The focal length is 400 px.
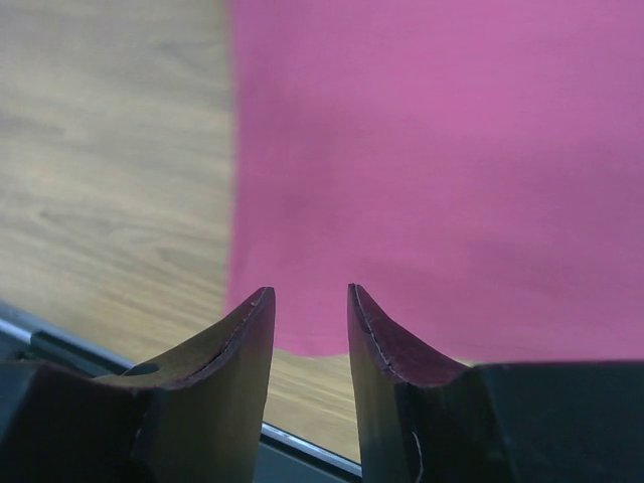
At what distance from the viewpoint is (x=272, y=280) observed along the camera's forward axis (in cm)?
26.4

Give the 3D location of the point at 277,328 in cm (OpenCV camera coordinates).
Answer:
(-3.2, 5.8, 27.3)

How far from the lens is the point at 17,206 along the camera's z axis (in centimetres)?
32.7

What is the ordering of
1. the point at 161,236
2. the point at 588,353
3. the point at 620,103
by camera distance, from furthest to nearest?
the point at 161,236 → the point at 588,353 → the point at 620,103

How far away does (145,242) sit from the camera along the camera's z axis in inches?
11.46

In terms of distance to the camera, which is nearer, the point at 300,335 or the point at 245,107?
the point at 245,107

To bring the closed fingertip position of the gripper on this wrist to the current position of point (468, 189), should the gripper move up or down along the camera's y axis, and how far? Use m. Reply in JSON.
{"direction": "up", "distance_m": 0.048}

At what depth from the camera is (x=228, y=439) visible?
0.256 ft

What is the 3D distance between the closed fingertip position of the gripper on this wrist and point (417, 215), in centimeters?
9.8

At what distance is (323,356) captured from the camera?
26.7 cm

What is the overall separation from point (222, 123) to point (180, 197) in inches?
2.41

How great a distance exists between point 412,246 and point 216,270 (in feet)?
0.444

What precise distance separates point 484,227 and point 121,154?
243 millimetres

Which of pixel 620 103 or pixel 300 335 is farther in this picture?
pixel 300 335

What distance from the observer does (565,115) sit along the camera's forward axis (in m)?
0.186

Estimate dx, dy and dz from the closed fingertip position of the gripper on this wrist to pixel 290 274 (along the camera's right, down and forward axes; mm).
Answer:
(-17, 0, 109)

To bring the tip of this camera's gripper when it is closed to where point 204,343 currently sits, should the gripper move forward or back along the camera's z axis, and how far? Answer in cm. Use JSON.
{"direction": "back", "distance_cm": 5.9}

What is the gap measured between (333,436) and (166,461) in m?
0.252

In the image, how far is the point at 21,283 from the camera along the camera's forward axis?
352 millimetres

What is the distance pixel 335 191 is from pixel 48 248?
0.256m

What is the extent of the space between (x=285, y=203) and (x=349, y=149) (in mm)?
53

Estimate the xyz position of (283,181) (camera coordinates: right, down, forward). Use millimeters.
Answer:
(-25, -38, 242)

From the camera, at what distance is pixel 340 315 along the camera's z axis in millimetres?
254

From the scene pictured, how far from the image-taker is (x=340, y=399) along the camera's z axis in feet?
0.893

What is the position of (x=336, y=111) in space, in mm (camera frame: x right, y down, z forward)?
(7, -74, 220)

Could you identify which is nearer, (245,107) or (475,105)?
(475,105)

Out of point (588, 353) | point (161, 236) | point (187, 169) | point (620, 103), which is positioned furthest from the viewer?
point (161, 236)
